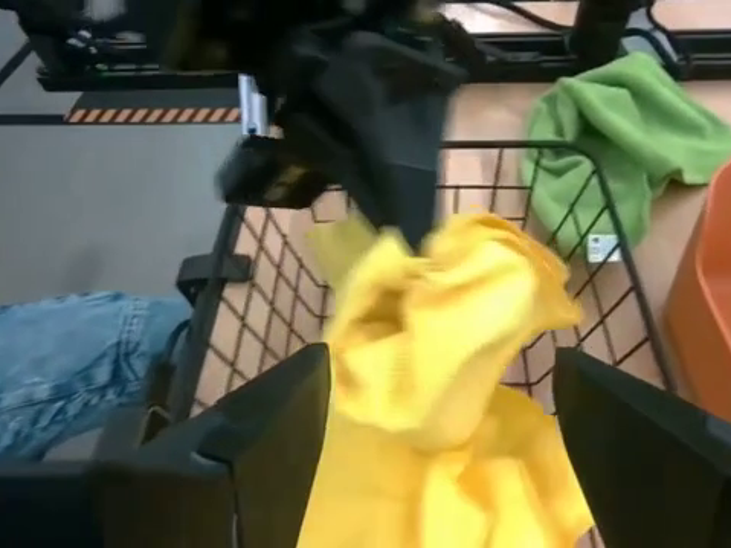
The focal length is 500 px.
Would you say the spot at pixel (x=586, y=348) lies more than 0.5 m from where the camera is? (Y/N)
N
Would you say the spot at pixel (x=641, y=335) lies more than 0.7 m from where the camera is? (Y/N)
N
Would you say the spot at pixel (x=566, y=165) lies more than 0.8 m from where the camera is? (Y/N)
N
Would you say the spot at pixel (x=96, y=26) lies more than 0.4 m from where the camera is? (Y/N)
Y
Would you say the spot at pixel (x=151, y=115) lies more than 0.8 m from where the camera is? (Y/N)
Y
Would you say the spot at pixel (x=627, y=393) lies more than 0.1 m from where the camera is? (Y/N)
N
